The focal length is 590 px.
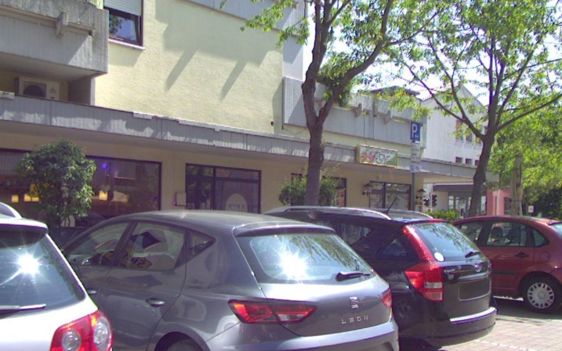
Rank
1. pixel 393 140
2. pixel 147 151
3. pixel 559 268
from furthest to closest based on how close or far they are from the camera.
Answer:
1. pixel 393 140
2. pixel 147 151
3. pixel 559 268

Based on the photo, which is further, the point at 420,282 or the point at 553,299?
the point at 553,299

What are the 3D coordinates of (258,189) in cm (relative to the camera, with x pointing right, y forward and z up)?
(-72, 1787, -41)

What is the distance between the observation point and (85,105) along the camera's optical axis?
11.2m

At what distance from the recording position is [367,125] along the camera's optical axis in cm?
2170

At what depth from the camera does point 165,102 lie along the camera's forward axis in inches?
598

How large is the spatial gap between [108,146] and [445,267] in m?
10.1

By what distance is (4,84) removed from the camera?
473 inches

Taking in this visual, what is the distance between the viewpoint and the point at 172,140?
1343cm

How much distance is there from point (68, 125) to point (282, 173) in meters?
8.60

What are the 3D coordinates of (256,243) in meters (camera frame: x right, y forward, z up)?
(-0.17, 3.95, -0.43)

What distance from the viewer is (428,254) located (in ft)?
18.8

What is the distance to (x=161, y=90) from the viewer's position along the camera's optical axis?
15114 millimetres

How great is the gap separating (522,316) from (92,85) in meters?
9.15

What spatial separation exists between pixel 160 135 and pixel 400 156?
30.5 feet

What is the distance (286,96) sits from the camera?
18.6m

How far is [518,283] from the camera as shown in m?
10.2

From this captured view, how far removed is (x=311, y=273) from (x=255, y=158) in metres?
13.8

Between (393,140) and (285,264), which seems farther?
(393,140)

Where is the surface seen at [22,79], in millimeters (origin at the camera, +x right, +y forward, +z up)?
(-5241, 11578, 1887)

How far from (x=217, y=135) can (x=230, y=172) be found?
6068 mm

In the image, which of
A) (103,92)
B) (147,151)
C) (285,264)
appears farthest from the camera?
(147,151)

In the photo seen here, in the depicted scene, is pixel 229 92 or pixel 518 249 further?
pixel 229 92
